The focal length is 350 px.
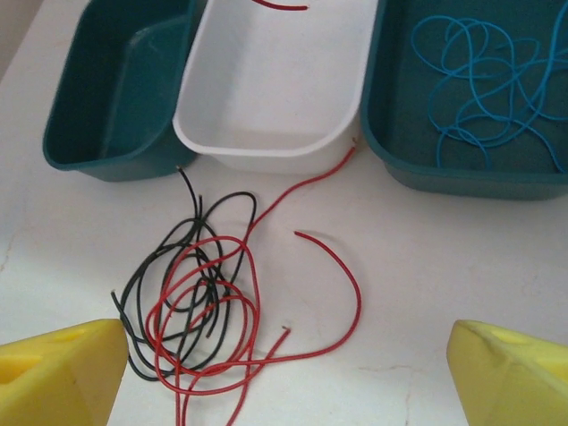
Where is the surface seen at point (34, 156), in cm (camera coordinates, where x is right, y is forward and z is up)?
(-33.1, 46.1, 7.5)

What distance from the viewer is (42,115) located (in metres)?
0.483

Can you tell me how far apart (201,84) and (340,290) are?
0.745 feet

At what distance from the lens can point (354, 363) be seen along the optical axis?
0.843ft

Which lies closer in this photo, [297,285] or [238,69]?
[297,285]

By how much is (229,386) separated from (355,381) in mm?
97

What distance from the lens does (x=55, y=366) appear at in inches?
2.66

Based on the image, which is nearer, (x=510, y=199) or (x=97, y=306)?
(x=510, y=199)

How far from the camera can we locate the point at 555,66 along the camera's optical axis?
0.270 metres

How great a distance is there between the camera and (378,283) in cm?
26.9

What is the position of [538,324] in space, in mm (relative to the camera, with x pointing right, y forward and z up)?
(166, 228, -73)

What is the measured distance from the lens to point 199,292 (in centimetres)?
31.7

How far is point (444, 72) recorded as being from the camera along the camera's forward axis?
0.298 meters

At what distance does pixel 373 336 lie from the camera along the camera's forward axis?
259 millimetres

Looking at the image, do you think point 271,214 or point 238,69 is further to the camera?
point 238,69

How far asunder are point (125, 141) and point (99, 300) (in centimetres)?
18.0

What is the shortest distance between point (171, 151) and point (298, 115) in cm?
12.4
